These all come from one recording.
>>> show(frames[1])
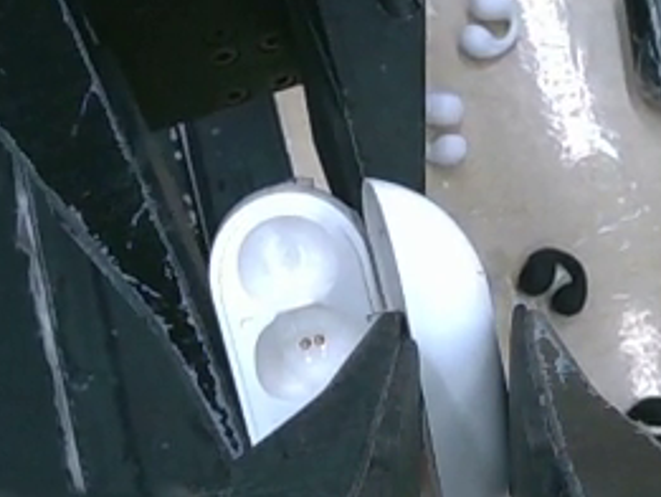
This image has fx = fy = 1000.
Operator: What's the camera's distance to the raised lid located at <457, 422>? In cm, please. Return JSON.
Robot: {"result_cm": 13.5}
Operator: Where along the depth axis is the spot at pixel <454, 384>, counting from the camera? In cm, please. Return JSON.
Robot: {"result_cm": 13.4}
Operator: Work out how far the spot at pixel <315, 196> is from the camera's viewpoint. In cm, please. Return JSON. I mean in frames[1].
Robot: {"result_cm": 15.2}
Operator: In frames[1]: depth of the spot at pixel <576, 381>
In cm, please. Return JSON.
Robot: {"result_cm": 10.8}
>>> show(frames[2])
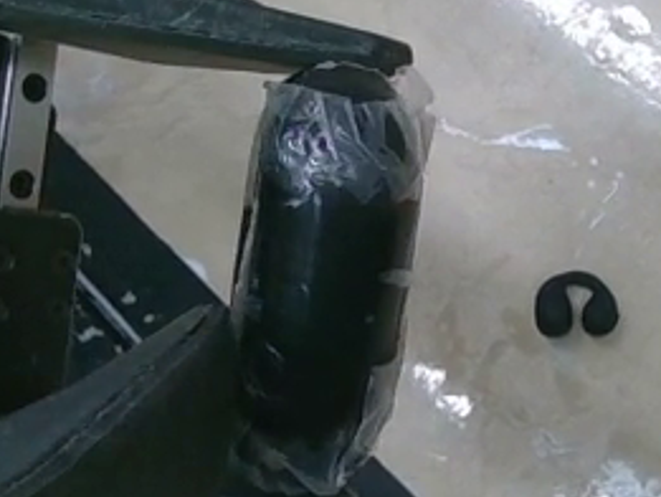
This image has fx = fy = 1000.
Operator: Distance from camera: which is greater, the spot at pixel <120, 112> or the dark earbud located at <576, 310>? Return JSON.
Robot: {"result": "spot at pixel <120, 112>"}
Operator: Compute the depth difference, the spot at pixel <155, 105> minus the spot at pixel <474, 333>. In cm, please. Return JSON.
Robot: {"result_cm": 7.0}
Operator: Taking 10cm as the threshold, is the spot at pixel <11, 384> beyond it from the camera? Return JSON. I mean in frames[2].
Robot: {"result": true}
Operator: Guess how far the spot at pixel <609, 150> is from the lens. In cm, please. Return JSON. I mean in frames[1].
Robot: {"result_cm": 37.9}
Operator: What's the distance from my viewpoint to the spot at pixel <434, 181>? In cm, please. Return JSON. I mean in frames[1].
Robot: {"result_cm": 38.7}
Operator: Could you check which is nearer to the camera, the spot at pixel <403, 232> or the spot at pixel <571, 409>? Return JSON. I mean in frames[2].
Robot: {"result": "spot at pixel <403, 232>"}
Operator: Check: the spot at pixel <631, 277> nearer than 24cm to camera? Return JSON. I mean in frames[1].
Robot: {"result": false}
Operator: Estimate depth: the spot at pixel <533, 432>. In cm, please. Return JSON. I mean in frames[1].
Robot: {"result_cm": 9.5}
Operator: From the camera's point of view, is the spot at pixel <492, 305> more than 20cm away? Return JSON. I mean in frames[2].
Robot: {"result": true}
